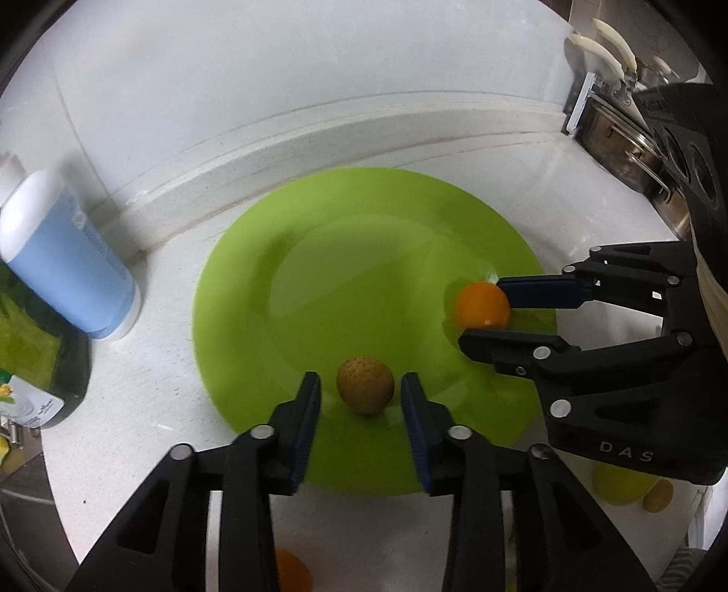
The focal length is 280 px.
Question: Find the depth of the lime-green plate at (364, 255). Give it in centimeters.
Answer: That's 18.1 centimeters.

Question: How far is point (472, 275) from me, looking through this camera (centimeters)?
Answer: 17.3 centimeters from the camera.

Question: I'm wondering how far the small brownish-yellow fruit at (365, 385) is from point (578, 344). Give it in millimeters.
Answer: ~161 millimeters

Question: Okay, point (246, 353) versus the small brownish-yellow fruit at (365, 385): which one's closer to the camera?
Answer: Pretty sure it's the small brownish-yellow fruit at (365, 385).

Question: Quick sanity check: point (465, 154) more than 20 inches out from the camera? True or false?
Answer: False.

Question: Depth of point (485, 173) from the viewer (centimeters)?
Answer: About 25.0 centimeters.

